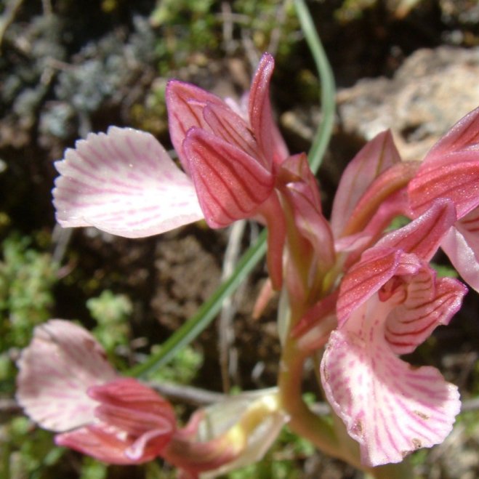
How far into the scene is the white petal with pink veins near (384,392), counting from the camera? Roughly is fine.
12 centimeters
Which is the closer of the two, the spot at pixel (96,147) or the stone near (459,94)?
the spot at pixel (96,147)
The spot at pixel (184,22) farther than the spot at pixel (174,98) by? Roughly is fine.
8 centimeters
